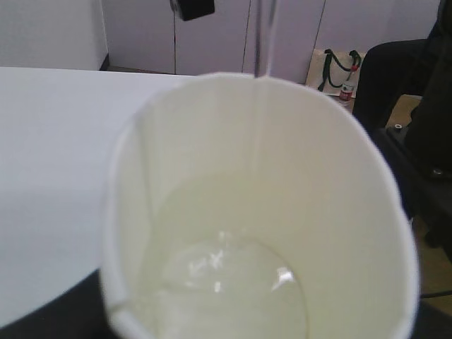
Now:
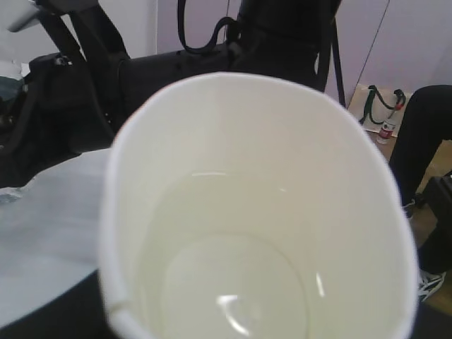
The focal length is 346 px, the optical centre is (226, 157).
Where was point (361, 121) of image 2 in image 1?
[320, 87]
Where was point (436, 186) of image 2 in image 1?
[383, 138]
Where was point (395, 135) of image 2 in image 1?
[353, 96]
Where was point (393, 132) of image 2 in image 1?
[352, 93]
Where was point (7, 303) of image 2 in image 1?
out of view
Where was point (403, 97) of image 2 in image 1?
[358, 58]
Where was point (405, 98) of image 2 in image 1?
[360, 58]
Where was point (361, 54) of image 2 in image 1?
[314, 19]
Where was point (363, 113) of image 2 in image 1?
[322, 78]
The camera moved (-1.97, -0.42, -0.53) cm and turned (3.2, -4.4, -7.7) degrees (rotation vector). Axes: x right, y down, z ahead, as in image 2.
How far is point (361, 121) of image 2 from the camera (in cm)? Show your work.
In image 1: (320, 87)
Lens distortion: small
With the camera's turn undone = (320, 87) rotated by (-3.2, 4.4, 7.7) degrees = (356, 121)
Shift in x = 356 - 361 = -5 px, too small to triangulate
Depth by eye ≈ 191.0 cm
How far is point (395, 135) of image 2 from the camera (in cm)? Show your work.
In image 1: (353, 96)
Lens distortion: small
With the camera's turn undone = (353, 96) rotated by (-3.2, 4.4, 7.7) degrees = (389, 134)
Shift in x = 389 - 395 = -6 px, too small to triangulate
Depth by eye ≈ 189.7 cm
